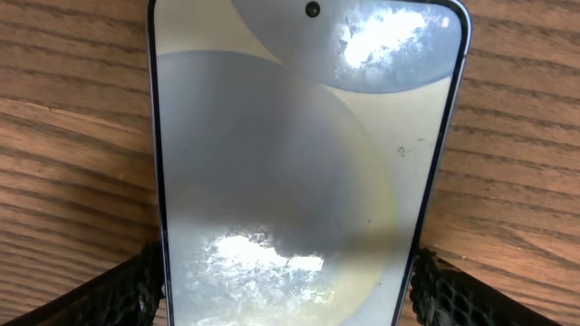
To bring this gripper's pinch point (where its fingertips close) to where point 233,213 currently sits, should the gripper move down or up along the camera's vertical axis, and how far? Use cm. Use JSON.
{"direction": "up", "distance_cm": 1.9}

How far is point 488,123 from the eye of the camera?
0.282ft

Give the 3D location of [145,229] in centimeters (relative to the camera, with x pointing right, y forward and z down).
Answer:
(-4.6, 9.2, 2.1)

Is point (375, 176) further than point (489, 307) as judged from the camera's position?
Yes

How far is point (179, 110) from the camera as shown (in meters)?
0.079

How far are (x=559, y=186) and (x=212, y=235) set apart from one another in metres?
0.112

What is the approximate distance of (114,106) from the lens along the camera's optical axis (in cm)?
7.9

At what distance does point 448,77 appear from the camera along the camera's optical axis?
0.257ft

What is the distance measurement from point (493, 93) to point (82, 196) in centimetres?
12.4

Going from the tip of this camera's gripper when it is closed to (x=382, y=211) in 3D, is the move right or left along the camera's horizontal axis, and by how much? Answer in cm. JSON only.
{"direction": "right", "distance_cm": 2.9}

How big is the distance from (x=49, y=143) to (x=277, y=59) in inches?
2.69

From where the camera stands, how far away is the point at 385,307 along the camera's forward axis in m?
0.104

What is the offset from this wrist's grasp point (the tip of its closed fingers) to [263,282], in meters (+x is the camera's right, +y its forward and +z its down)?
(-0.008, 0.003, 0.006)

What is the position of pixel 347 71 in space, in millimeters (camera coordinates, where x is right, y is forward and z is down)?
(15, 76, -24)

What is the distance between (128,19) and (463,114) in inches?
3.70

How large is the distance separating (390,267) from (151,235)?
7.8cm

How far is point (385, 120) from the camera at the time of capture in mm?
81

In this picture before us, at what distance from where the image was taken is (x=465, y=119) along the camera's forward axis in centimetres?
8.5

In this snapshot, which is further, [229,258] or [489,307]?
[229,258]

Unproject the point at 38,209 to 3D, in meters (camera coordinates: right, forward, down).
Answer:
(-0.077, 0.088, 0.014)

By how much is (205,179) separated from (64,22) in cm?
5.2

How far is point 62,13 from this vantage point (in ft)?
0.236

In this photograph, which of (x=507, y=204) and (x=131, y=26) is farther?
(x=507, y=204)

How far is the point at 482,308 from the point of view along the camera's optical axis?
0.065 m

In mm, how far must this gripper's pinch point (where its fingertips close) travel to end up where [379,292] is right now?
34
